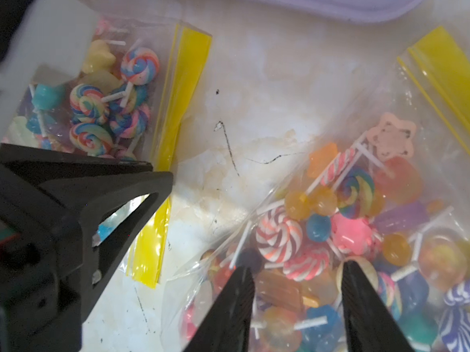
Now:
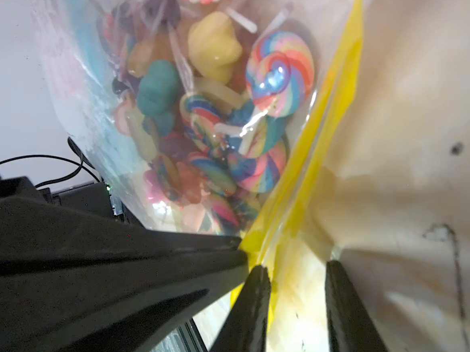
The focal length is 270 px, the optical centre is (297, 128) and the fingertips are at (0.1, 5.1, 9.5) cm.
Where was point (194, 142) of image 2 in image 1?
[80, 120]
